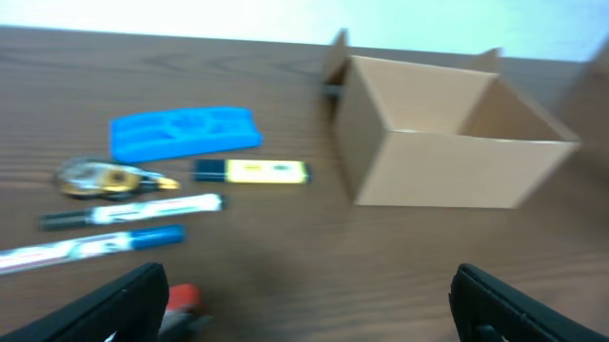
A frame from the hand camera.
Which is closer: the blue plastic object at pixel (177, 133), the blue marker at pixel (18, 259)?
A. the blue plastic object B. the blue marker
B
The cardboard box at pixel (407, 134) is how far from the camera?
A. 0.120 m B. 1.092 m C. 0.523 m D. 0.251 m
D
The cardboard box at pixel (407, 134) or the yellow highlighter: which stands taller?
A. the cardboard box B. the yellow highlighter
A
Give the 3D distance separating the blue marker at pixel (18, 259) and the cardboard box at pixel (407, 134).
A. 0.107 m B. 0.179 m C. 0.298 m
C
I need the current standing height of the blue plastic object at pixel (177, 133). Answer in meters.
0.027 m
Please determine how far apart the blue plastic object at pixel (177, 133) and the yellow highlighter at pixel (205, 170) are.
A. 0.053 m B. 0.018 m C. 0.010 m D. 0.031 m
A
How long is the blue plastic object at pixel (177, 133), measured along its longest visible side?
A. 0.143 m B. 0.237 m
A
